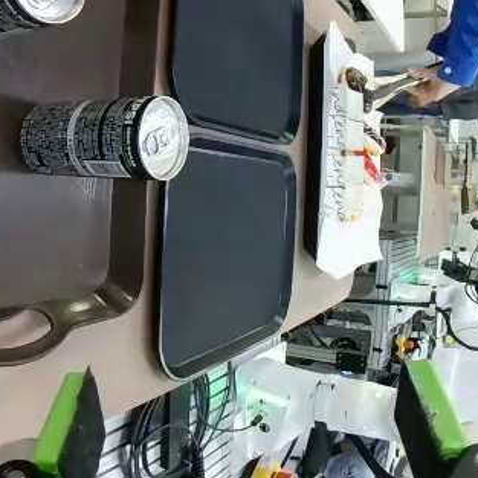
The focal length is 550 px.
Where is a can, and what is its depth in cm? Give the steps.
Pixel: (132, 136)
Edges: (104, 101), (104, 176)
Size in the image = 176 - 101 = 75 px
Physical size ≈ 4.6 cm
Distance = focal length · physical size / size in the image = 550 · 4.6 / 75 = 33.7 cm
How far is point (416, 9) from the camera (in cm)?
342.4
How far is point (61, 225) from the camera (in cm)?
42.0
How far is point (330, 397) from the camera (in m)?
1.017
